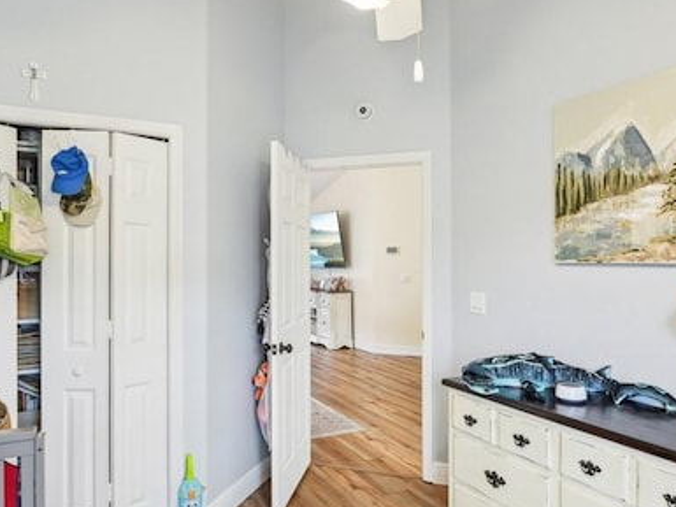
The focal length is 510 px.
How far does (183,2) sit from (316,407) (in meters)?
3.43

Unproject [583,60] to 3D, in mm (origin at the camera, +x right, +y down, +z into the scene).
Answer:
(1118, -877, 2378)

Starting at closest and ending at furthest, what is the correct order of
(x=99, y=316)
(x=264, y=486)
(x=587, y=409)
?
(x=587, y=409), (x=99, y=316), (x=264, y=486)

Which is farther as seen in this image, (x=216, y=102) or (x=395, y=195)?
(x=395, y=195)

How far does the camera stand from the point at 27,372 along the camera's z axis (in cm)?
228

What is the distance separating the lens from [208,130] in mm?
2574

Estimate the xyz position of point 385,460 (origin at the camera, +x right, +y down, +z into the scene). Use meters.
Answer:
(0.32, 1.40, 3.42)

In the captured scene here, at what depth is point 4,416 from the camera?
2.07 meters

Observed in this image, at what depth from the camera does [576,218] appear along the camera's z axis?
2384 mm

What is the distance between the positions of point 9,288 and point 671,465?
8.25 ft

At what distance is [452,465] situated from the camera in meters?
2.33

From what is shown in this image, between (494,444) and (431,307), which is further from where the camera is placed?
(431,307)

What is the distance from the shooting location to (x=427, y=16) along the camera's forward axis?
10.1 feet

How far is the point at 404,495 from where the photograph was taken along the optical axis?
9.55 feet

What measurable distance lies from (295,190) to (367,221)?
461cm

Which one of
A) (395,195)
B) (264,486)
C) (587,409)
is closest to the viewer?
(587,409)

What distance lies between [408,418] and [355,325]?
3.44 m

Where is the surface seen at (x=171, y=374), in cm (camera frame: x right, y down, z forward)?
(-81, 59, 245)

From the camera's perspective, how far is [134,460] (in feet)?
7.69

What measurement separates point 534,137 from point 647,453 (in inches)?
62.0

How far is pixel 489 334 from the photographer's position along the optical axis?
2.84m

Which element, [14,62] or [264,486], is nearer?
[14,62]

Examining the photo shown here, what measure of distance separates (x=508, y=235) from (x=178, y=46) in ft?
6.34
